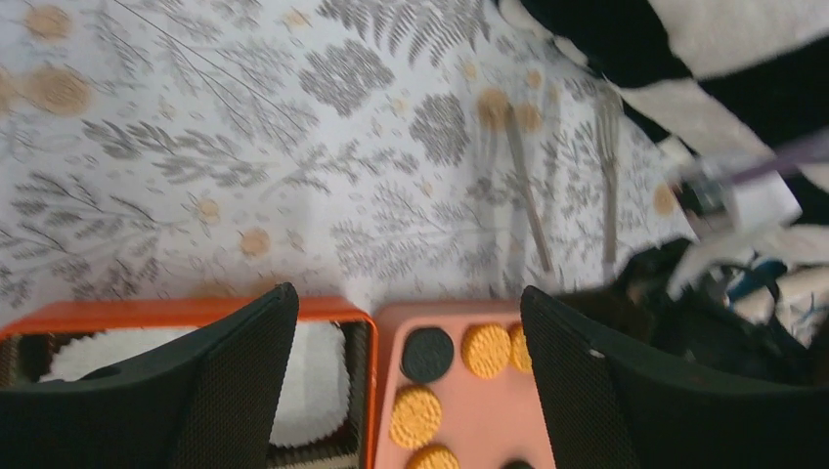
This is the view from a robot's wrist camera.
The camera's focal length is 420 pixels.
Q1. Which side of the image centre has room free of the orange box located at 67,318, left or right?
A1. right

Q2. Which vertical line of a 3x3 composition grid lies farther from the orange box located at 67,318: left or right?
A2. right

